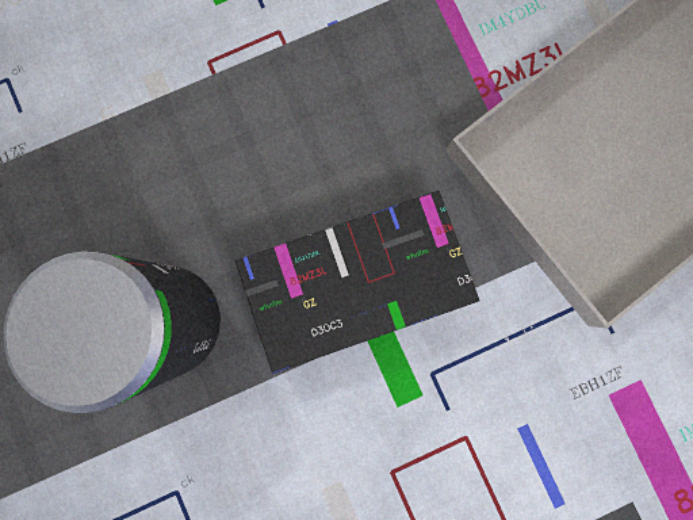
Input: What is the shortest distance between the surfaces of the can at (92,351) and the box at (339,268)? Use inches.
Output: 1.0 in
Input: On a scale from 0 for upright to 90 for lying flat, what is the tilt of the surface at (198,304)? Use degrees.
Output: 0 degrees
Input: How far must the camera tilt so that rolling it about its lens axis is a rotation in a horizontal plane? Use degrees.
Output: 5 degrees
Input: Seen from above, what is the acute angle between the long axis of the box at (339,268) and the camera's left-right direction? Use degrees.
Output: 19 degrees
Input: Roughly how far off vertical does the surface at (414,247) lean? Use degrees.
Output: 90 degrees
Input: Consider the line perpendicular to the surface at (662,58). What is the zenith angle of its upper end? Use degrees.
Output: 0 degrees
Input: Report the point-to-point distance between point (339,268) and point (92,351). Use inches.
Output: 5.5 in
